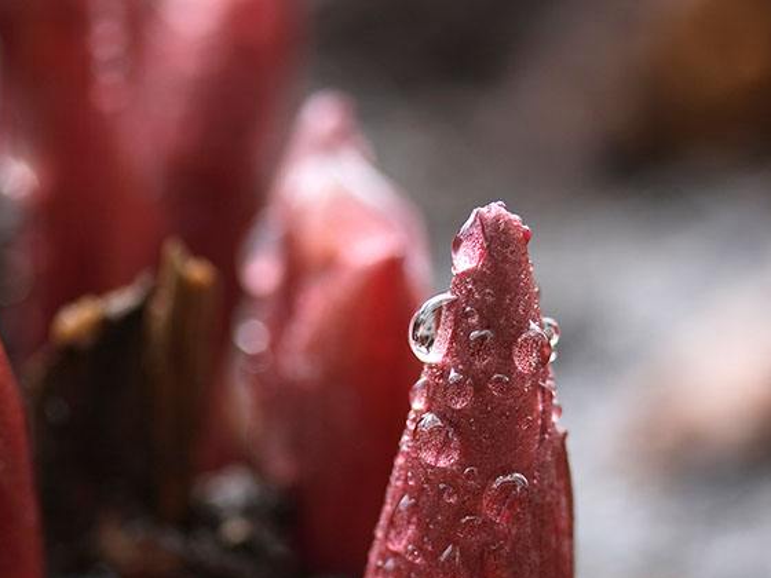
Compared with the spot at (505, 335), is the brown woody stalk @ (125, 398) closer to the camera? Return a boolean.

False

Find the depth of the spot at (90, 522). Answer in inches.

About 6.1 in

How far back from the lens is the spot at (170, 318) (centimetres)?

About 14.7 cm

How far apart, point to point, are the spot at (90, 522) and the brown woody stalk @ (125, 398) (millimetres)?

About 10 mm

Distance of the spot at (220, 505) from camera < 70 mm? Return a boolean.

False

